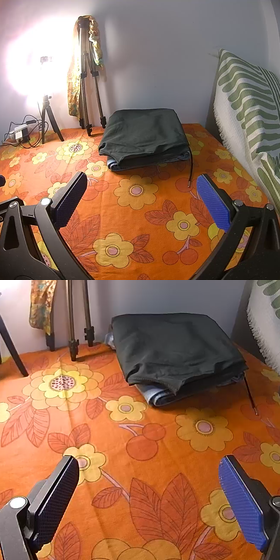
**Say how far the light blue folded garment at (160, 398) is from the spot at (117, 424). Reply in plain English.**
The distance separating the light blue folded garment at (160, 398) and the spot at (117, 424) is roughly 86 millimetres.

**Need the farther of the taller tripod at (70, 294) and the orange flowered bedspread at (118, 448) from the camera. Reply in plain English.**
Of the taller tripod at (70, 294) and the orange flowered bedspread at (118, 448), the camera is farther from the taller tripod.

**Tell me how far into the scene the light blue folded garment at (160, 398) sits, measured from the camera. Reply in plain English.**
The distance from the camera to the light blue folded garment at (160, 398) is 366 millimetres.

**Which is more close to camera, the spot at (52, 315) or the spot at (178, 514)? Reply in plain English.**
Weighing the spot at (52, 315) against the spot at (178, 514) for camera distance, the nearer is the spot at (178, 514).

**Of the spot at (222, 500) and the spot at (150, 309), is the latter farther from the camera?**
Yes.

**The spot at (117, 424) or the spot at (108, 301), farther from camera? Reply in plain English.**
Of the two, the spot at (117, 424) and the spot at (108, 301), the farther is the spot at (108, 301).

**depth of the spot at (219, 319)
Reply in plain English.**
The distance from the camera to the spot at (219, 319) is 655 millimetres.

